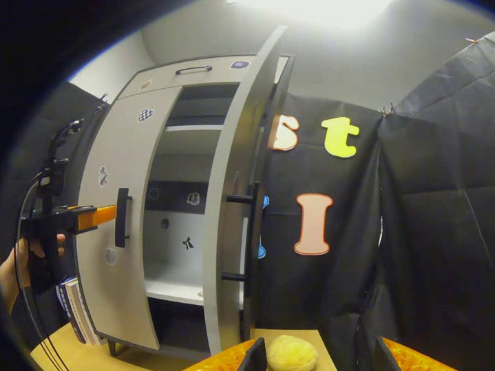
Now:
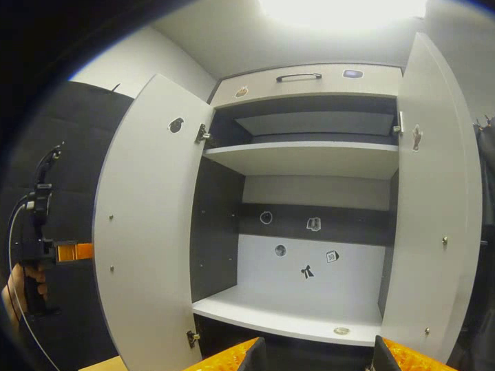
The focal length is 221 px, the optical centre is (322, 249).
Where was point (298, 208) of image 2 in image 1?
[180, 185]
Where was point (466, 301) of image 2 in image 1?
[214, 239]
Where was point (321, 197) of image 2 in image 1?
[202, 174]
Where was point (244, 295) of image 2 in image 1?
hidden
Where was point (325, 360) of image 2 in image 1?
hidden
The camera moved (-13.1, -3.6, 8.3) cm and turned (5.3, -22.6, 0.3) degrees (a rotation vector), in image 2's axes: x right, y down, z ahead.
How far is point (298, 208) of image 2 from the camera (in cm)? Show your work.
Match in image 1: (180, 185)
Lens distortion: too large to triangulate
Depth by eye ~ 71.9 cm
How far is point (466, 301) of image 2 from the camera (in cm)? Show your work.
Match in image 1: (214, 239)
Lens distortion: too large to triangulate
Depth by eye ~ 13.9 cm
